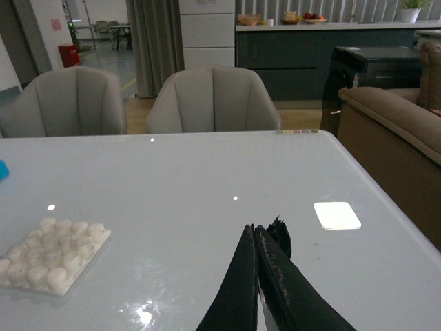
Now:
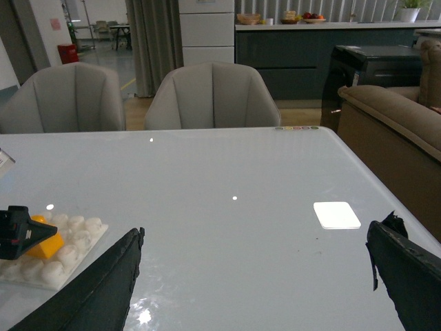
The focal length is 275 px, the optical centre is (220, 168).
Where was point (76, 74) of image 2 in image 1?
[78, 78]
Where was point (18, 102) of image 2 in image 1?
[20, 105]
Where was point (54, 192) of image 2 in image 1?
[57, 197]
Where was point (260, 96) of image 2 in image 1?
[260, 99]
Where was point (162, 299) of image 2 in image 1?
[165, 305]
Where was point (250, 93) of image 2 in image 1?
[250, 96]
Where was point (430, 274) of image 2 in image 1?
on the gripper
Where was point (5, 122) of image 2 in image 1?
[7, 125]
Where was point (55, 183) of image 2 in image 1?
[58, 188]
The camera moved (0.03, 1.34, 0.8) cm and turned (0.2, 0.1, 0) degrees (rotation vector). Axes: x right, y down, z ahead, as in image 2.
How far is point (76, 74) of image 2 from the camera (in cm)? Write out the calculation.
Same point in image 1: (78, 78)
Lens distortion: small
Without the rotation = (78, 78) rotated by (-0.2, -0.1, 0) degrees = (78, 79)
Disparity in y = 79 − 74 = 5 px, too small to triangulate
Estimated depth ≈ 104.8 cm
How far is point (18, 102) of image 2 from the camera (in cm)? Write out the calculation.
Same point in image 1: (20, 105)
Lens distortion: small
Without the rotation = (20, 105) rotated by (-0.2, -0.1, 0) degrees = (19, 106)
Disparity in y = 106 − 102 = 4 px, too small to triangulate
Estimated depth ≈ 103.2 cm
